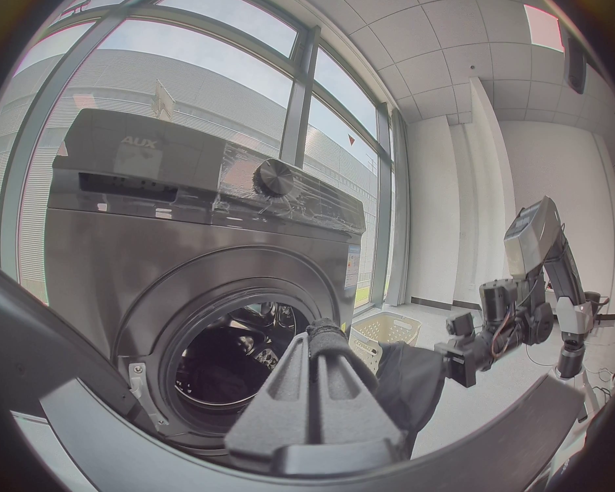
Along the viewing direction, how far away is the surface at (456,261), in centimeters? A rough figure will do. 175 cm
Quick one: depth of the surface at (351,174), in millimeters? 1581 mm
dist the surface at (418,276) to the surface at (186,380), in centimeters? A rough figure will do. 255 cm
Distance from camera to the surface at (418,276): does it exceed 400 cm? no
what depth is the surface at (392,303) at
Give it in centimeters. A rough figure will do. 199 cm
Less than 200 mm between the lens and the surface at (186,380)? no
